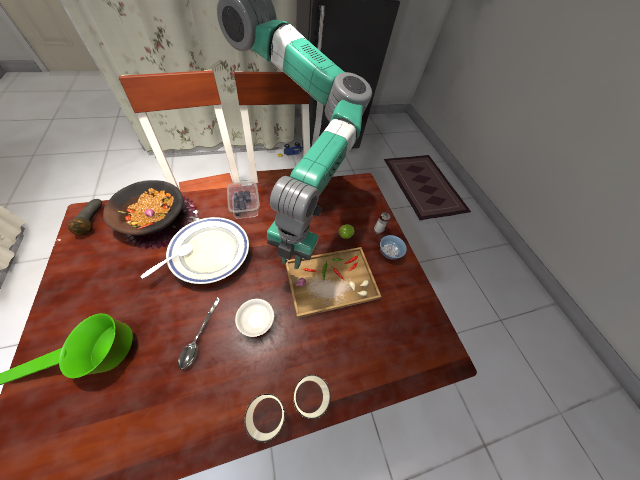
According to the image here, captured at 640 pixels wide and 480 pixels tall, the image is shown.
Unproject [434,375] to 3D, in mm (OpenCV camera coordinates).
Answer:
(305, 361, 647)

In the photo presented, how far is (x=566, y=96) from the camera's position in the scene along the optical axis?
1460mm

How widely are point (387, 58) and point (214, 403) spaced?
290.4 cm

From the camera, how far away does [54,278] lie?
2.228 feet

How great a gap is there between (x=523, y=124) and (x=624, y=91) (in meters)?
0.488

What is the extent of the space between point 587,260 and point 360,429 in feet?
5.479

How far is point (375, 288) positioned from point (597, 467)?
159.1 cm

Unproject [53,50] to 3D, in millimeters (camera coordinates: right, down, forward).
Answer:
(-2665, -1895, 2433)

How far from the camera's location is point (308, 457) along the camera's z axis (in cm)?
109.6

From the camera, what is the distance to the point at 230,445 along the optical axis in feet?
1.728

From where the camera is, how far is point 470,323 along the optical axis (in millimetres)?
1527

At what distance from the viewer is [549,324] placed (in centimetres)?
158.2

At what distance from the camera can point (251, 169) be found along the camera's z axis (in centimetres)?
132.4

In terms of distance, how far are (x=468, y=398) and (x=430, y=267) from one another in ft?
2.552

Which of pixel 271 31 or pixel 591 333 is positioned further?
pixel 591 333

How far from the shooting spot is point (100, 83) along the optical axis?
99.68 inches

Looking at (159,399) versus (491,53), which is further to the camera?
(491,53)

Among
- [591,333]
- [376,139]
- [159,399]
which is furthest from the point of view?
[376,139]

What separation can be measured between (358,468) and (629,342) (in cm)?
164.9

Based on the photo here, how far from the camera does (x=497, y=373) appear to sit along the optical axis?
1.381 m

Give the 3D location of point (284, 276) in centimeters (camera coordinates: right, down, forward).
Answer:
(-11.0, 11.4, 75.7)

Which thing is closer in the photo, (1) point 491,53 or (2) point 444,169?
(1) point 491,53

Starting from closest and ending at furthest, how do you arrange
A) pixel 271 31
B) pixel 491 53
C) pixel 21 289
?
pixel 271 31 < pixel 21 289 < pixel 491 53
